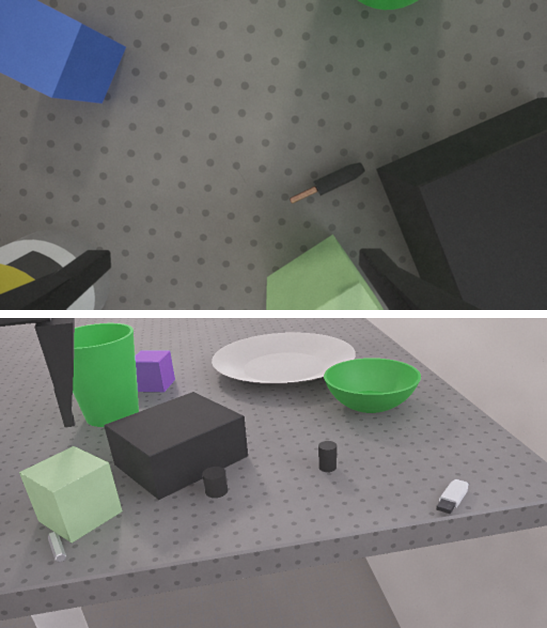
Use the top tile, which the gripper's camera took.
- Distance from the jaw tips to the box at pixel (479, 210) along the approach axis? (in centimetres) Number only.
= 1.5
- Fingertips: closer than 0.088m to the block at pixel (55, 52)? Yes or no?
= No
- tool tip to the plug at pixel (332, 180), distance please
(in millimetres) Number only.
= 77
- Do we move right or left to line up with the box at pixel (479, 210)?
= right
